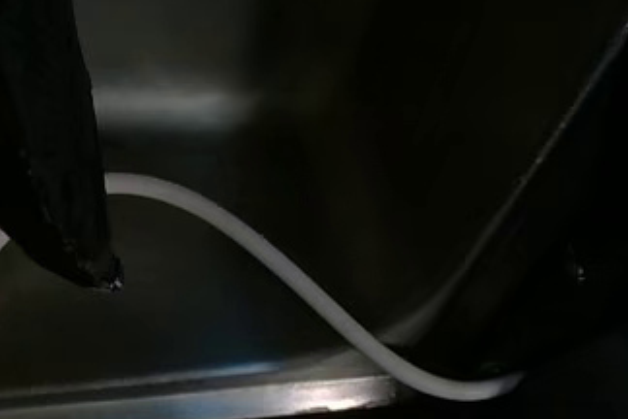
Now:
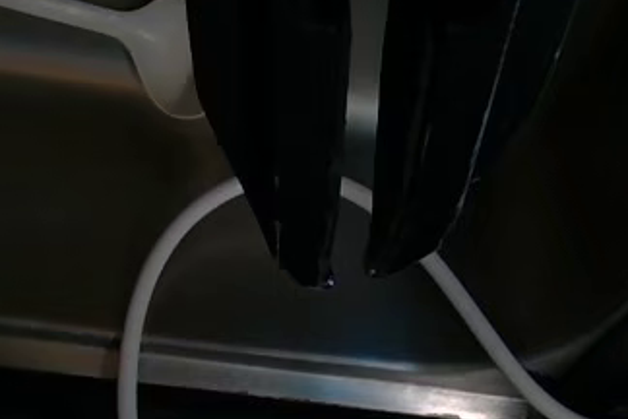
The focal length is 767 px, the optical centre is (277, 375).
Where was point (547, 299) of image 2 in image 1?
[389, 266]
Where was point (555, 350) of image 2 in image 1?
[409, 316]
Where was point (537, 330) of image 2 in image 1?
[387, 300]
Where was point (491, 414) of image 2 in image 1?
[360, 397]
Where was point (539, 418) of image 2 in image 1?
[409, 390]
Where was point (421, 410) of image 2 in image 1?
[287, 409]
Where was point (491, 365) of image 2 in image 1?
[348, 346]
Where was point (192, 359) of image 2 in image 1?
[23, 409]
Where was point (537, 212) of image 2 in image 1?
[360, 178]
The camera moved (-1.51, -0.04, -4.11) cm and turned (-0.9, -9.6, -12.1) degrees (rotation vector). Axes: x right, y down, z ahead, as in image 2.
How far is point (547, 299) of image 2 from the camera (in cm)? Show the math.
Match in image 1: (389, 266)
Lens distortion: small
With the camera's turn undone = (389, 266) rotated by (0.9, 9.6, 12.1) degrees = (547, 290)
Parallax in y = 290 - 299 = -9 px, too small to triangulate
Estimated depth ≈ 44.2 cm
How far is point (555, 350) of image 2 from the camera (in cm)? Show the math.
Match in image 1: (409, 316)
Lens distortion: small
With the camera's turn undone = (409, 316) rotated by (0.9, 9.6, 12.1) degrees = (557, 345)
Parallax in y = 345 - 350 = -5 px, too small to triangulate
Estimated depth ≈ 44.1 cm
